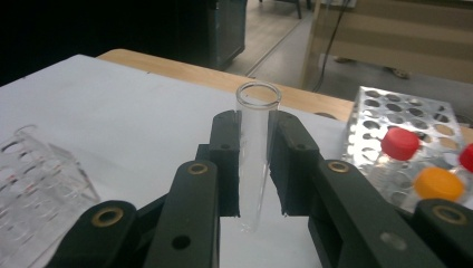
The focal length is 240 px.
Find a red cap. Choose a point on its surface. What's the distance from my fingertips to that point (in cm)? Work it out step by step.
Where the fingertips would meet: pixel (255, 148), depth ~ 11.2 cm
Red cap: pixel (399, 142), depth ~ 14.9 cm
Ahead = object depth - fingertip depth = 14.9 - 11.2 = 3.7 cm
Right of the fingertips ~ 9.2 cm
Down from the fingertips ~ -0.1 cm
Total distance = sqrt(ahead**2 + right**2 + down**2) = sqrt(3.7**2 + 9.2**2 + (-0.1)**2) = 9.9 cm
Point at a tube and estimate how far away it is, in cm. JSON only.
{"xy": [261, 115], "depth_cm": 8.3}
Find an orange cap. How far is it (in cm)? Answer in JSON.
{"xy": [437, 184], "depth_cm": 13.3}
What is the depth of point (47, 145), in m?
0.221
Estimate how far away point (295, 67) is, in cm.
205.2
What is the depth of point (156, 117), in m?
0.381
